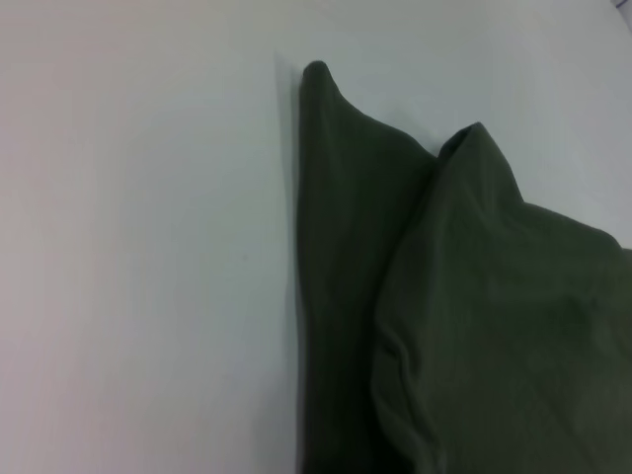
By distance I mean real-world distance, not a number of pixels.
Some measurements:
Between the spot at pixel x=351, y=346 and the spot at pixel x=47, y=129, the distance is 5.2 inches.
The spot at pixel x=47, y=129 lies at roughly 7.5 inches from the camera.
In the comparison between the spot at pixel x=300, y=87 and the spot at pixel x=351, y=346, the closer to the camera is the spot at pixel x=351, y=346.
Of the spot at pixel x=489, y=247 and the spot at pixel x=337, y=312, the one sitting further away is the spot at pixel x=489, y=247.
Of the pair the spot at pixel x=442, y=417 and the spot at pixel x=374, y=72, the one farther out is the spot at pixel x=374, y=72.
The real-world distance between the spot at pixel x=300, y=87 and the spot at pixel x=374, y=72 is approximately 3.1 inches.
